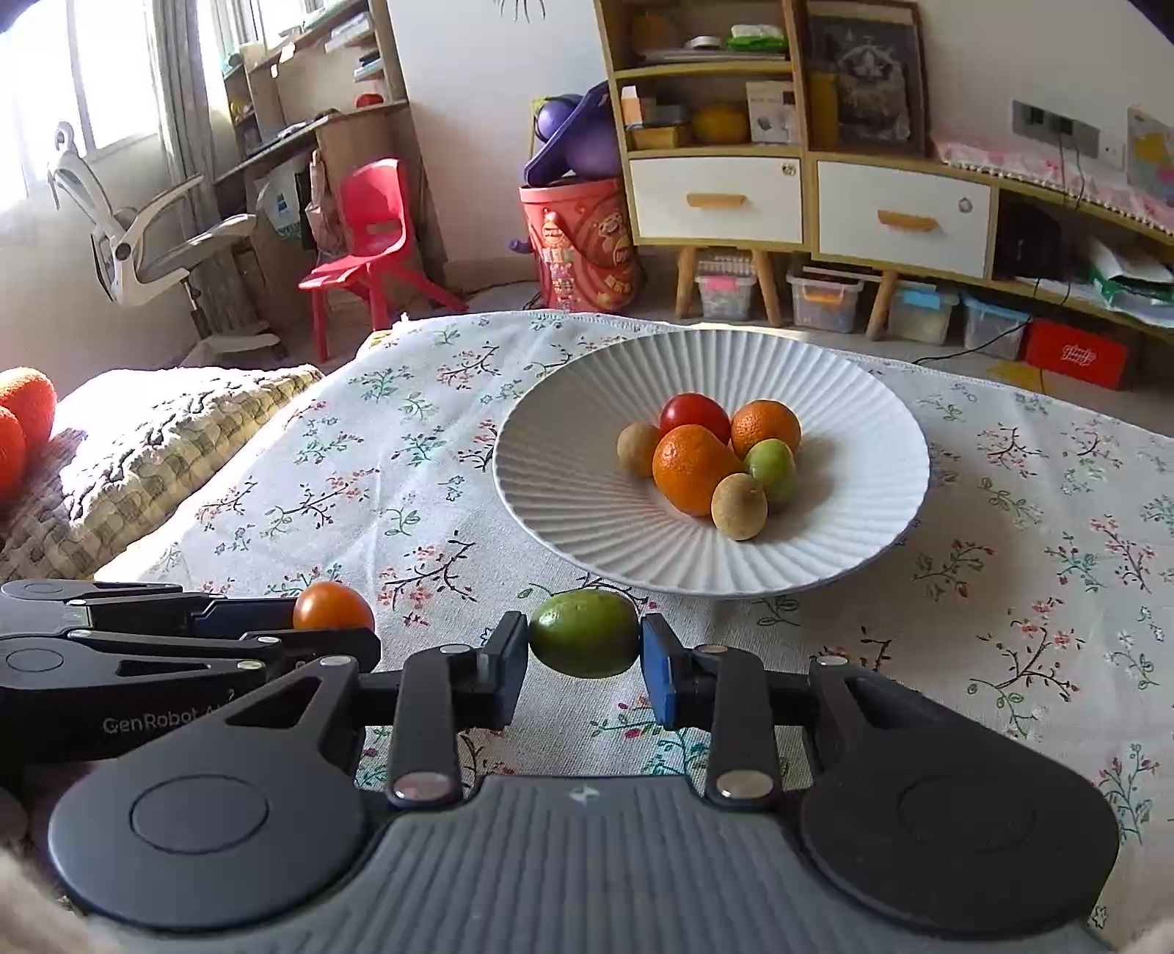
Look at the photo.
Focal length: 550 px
> Do you know how wide the pale yellow-green fruit at 739,501 is in millimeters? Leave out the unit.
24
> Which of the green fruit at 585,634 and the white ribbed bowl is at the front, depth-wise?
green fruit
> Find the distance between the pale yellow-green fruit at 739,501 and the red fruit at 687,409. (Unit: millimeters) Leave out the unit.
69
